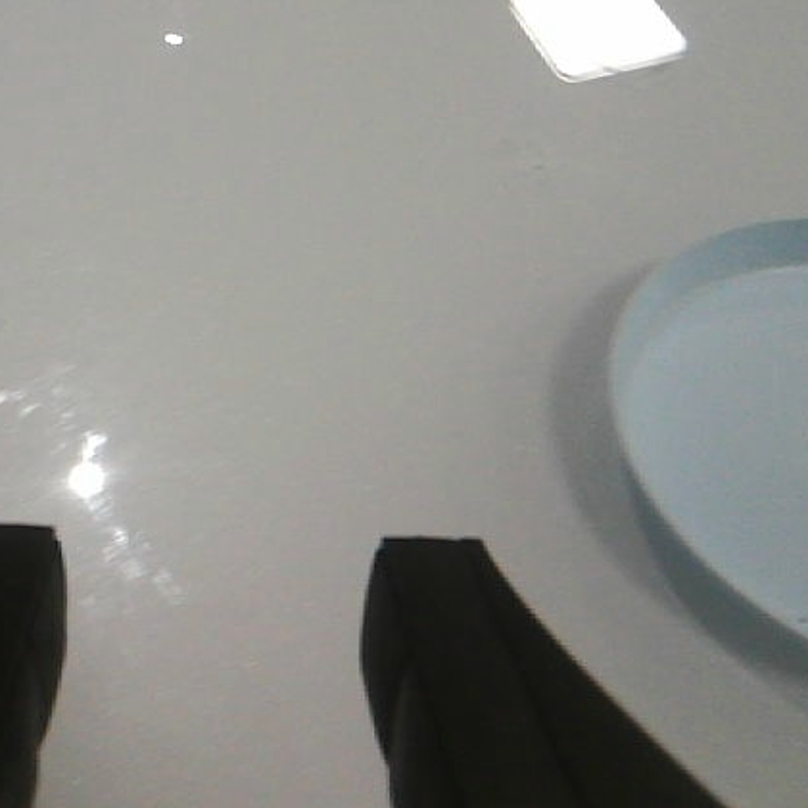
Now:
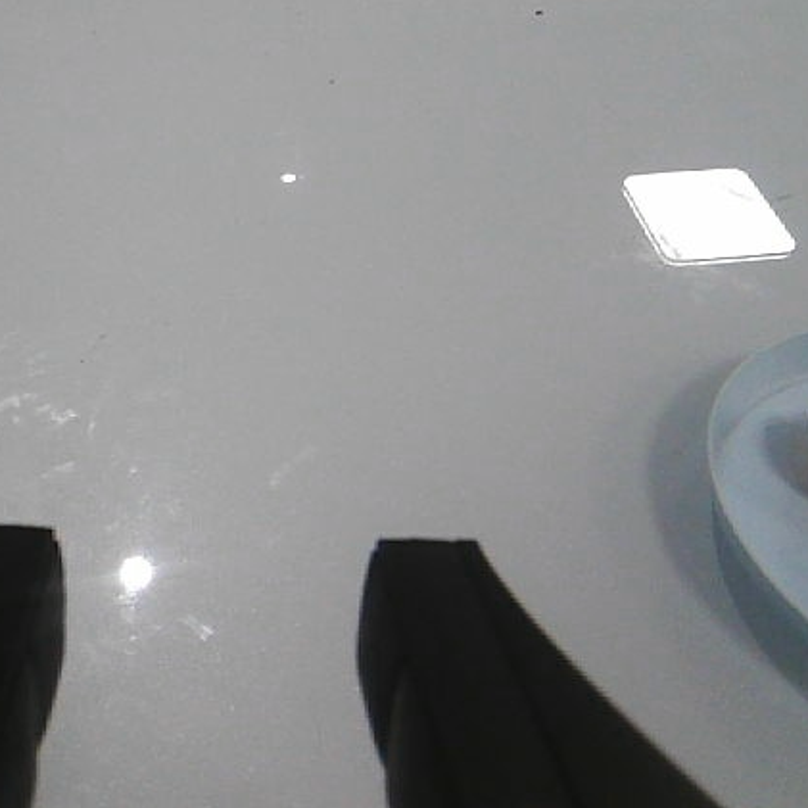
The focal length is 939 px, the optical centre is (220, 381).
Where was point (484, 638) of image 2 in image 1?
on the gripper
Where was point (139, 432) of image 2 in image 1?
out of view
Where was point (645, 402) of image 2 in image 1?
[542, 340]
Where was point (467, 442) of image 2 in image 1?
[354, 417]
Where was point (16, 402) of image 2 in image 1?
out of view
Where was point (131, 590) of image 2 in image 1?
hidden
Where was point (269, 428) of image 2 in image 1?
[136, 434]
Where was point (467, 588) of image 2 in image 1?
on the gripper
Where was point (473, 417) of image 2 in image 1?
[358, 386]
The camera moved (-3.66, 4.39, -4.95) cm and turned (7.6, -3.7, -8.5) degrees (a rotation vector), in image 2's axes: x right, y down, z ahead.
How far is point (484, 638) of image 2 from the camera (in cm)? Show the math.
In image 1: it moves with the camera, so can't triangulate
Estimated depth ≈ 9.4 cm
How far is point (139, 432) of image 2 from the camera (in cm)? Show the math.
In image 1: out of view, so can't triangulate
Estimated depth ≈ 40.5 cm
